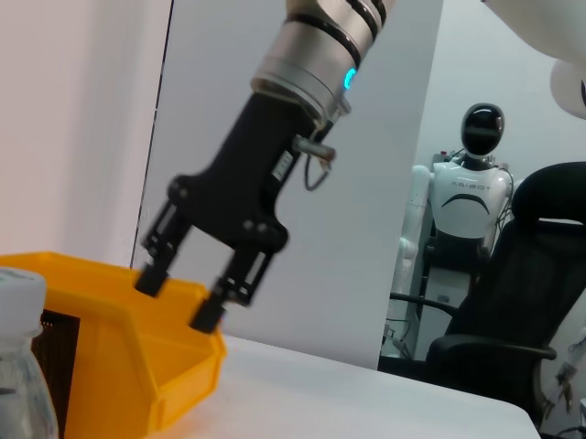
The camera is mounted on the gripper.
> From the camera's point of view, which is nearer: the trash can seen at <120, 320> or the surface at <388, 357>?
the trash can seen at <120, 320>
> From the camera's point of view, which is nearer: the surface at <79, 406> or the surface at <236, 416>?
the surface at <79, 406>
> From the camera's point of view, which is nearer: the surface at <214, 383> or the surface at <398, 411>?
the surface at <214, 383>
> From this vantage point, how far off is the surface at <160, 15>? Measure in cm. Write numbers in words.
eighty-three centimetres
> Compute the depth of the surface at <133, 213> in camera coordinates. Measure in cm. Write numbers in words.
eighty-five centimetres
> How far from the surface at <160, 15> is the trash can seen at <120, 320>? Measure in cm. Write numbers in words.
fifty-seven centimetres
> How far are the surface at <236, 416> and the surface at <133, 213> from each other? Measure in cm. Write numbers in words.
forty-one centimetres
